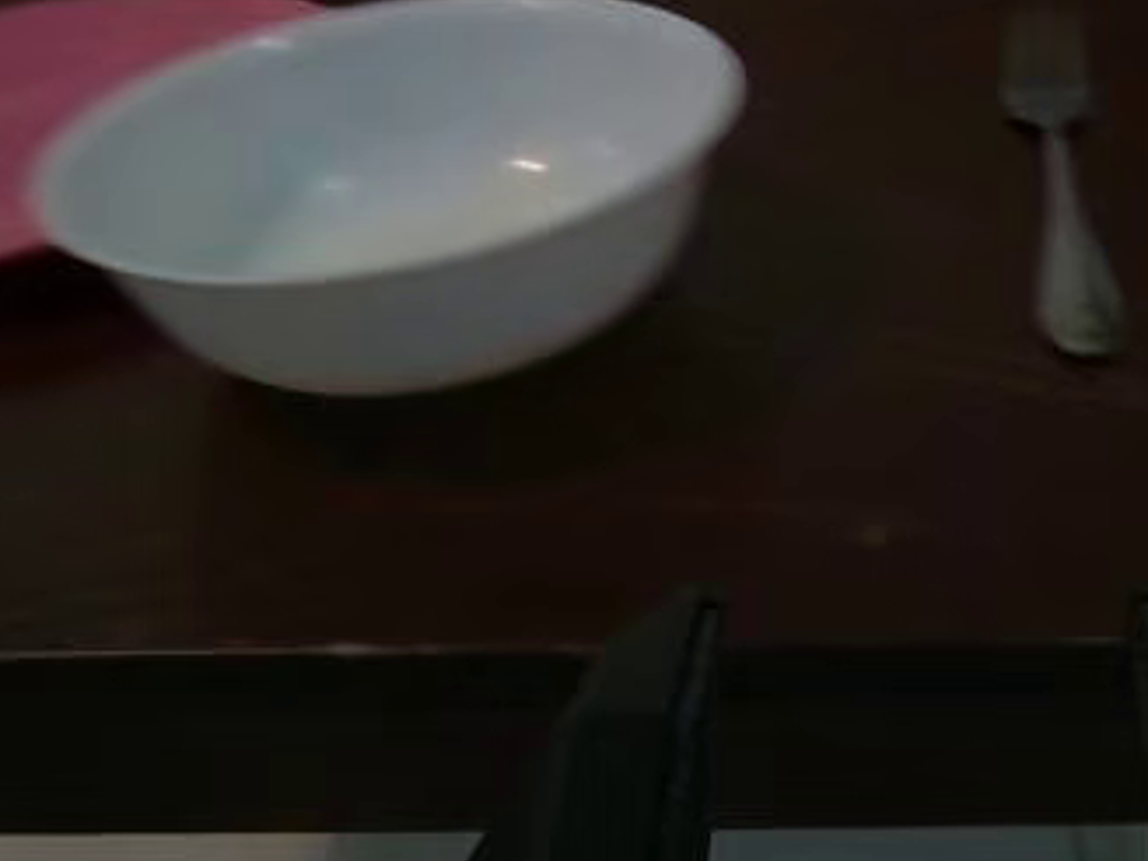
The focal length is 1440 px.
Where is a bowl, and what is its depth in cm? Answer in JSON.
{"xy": [386, 176], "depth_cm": 36.2}
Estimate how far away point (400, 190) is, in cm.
36.2
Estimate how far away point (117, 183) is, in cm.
32.4
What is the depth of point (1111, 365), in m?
0.303
